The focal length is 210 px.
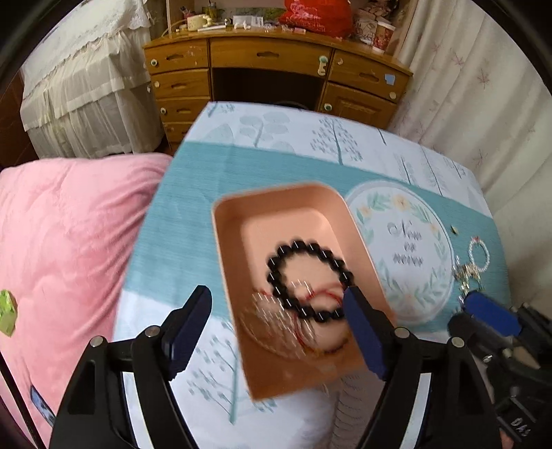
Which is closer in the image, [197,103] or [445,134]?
[445,134]

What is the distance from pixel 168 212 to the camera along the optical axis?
0.766 feet

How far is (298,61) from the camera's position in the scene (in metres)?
0.634

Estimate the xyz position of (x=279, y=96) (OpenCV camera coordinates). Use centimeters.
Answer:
(2.2, -60.8, 80.3)

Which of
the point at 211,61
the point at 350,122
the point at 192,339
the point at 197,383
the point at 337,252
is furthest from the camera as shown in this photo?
the point at 211,61

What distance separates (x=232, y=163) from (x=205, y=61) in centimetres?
78.0

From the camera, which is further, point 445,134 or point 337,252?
point 445,134

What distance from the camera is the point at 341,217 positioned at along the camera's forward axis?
0.212 meters

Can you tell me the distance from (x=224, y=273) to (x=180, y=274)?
2.89 inches

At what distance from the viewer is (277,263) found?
0.211m

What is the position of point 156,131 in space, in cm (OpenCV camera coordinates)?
(-70.8, -61.1, 101.5)

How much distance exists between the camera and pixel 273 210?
0.233 meters

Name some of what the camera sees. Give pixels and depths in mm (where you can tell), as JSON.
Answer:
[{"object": "black bead bracelet", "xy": [307, 279]}, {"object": "white pearl-like bracelet", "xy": [479, 254]}, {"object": "teal-and-white tree-print cloth", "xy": [193, 193], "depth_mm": 248}, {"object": "wooden desk", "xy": [276, 69], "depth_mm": 677}, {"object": "pink quilt", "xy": [69, 241]}, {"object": "thin red cord", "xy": [322, 292]}]

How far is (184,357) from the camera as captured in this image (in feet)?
0.228

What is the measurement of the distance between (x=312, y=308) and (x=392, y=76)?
0.928m

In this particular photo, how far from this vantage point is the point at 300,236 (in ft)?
0.757

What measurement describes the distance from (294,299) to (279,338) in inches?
1.56

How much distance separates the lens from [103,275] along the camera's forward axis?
0.317m
